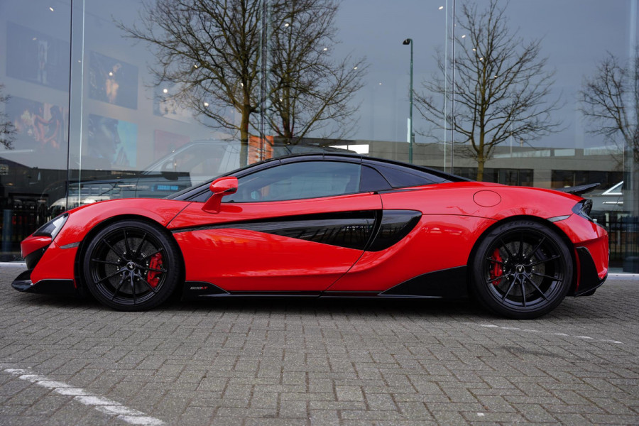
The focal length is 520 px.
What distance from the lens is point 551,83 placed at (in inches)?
322

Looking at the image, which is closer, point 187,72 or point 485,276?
point 485,276

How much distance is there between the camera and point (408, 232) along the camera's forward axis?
12.7 feet

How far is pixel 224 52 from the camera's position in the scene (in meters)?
8.41

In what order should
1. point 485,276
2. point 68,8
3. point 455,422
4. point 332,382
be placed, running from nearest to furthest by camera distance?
point 455,422 → point 332,382 → point 485,276 → point 68,8

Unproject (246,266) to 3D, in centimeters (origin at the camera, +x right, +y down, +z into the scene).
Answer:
(-54, 40, 388)

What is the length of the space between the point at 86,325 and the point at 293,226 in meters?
1.58

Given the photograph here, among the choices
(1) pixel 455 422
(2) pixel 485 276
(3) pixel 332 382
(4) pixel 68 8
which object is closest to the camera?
(1) pixel 455 422

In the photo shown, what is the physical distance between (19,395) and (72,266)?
1.90m

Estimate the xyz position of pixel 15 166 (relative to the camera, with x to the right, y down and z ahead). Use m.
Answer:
(-4.68, -0.72, 8.02)

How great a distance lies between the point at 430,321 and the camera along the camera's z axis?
3.92 m

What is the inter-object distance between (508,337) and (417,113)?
529 cm

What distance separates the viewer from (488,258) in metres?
3.90

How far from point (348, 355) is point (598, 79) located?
7211 millimetres

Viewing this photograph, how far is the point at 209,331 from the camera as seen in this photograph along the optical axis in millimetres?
3441

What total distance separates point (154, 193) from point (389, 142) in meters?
3.67

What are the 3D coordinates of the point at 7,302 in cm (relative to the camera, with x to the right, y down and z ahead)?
(-263, 75, 438)

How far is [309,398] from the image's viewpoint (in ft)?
7.35

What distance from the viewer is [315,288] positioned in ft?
12.9

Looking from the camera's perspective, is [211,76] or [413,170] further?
[211,76]

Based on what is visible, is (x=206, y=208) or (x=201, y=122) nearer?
(x=206, y=208)

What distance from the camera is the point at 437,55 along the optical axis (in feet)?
27.1

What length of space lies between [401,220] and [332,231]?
1.71 ft
